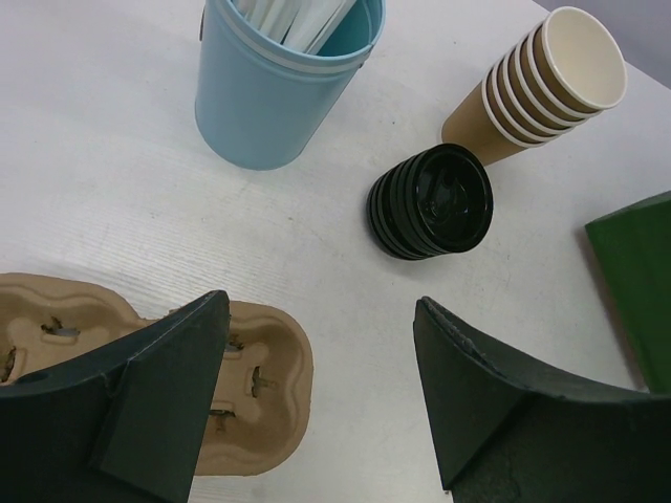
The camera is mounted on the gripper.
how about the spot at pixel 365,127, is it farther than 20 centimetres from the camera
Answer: yes
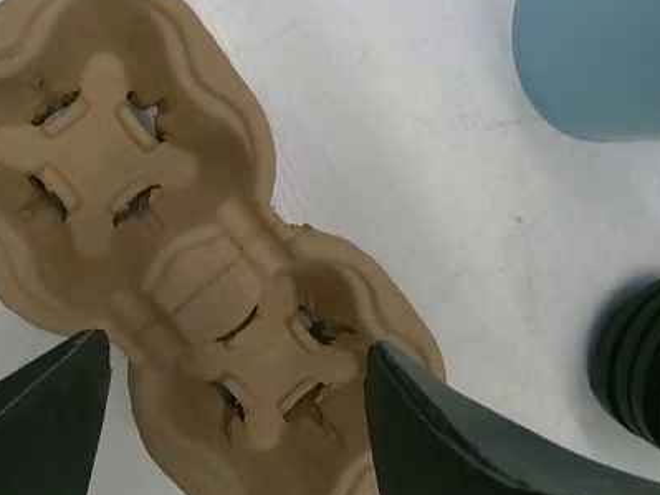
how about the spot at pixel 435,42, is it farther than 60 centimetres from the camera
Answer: no
